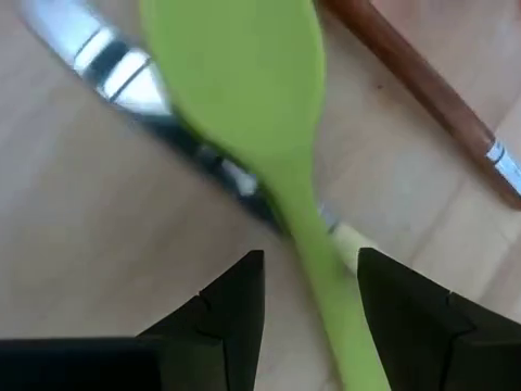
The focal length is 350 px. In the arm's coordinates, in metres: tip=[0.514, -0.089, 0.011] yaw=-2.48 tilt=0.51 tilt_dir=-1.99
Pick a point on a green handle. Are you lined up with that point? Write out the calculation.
Green handle: pixel (313, 270)
Spot straight below the gripper: (308, 259)
Error right in the image ≈ 0.002 m
Error up in the image ≈ -0.004 m
Image right, in the arm's axes = (cos(yaw), sin(yaw)) = (cos(-2.48), sin(-2.48)) = (-0.789, -0.614)
Image up, in the arm's axes = (-sin(yaw), cos(yaw)) = (0.614, -0.789)
Move = error right × image right + error up × image up = 0.002 × (-0.789, -0.614) + (-0.004) × (0.614, -0.789) = (-0.004, 0.002) m
Target = tip + move = (0.514, -0.089) + (-0.004, 0.002) = (0.510, -0.087) m
Length of the move = √((-0.004)² + 0.002²) = 0.004 m
Lined up (within 0.02 m)? 0.004 < 0.02, so yes
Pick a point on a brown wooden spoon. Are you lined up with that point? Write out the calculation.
Brown wooden spoon: pixel (436, 98)
Spot straight below the gripper: (308, 259)
Error right in the image ≈ 0.051 m
Error up in the image ≈ 0.053 m
Image right, in the arm's axes = (cos(yaw), sin(yaw)) = (cos(-2.48), sin(-2.48)) = (-0.789, -0.614)
Image up, in the arm's axes = (-sin(yaw), cos(yaw)) = (0.614, -0.789)
Move = error right × image right + error up × image up = 0.051 × (-0.789, -0.614) + 0.053 × (0.614, -0.789) = (-0.008, -0.073) m
Target = tip + move = (0.514, -0.089) + (-0.008, -0.073) = (0.506, -0.162) m
Length of the move = √((-0.008)² + (-0.073)²) = 0.073 m
Lined up (within 0.02 m)? 0.073 ≥ 0.02, so no
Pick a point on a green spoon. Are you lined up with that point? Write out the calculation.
Green spoon: pixel (251, 65)
Spot straight below the gripper: (308, 259)
Error right in the image ≈ -0.020 m
Error up in the image ≈ 0.056 m
Image right, in the arm's axes = (cos(yaw), sin(yaw)) = (cos(-2.48), sin(-2.48)) = (-0.789, -0.614)
Image up, in the arm's axes = (-sin(yaw), cos(yaw)) = (0.614, -0.789)
Move = error right × image right + error up × image up = -0.020 × (-0.789, -0.614) + 0.056 × (0.614, -0.789) = (0.050, -0.032) m
Target = tip + move = (0.514, -0.089) + (0.050, -0.032) = (0.564, -0.121) m
Length of the move = √(0.050² + (-0.032)²) = 0.059 m
Lined up (within 0.02 m)? 0.059 ≥ 0.02, so no
